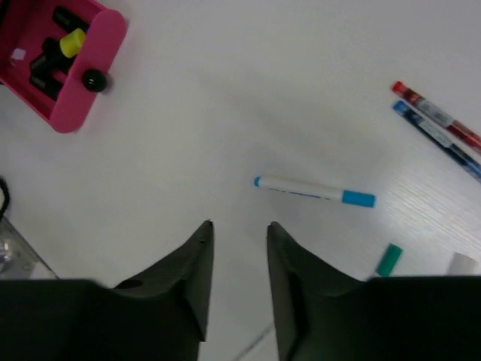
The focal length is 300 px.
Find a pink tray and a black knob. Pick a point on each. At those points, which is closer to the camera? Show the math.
Pink tray: pixel (27, 24), depth ≈ 44.9 cm
Black knob: pixel (94, 79), depth ≈ 37.6 cm
Depths: 37.6 < 44.9
Closer: black knob
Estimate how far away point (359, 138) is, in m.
0.285
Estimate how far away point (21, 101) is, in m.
0.482
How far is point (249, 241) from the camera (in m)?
0.331
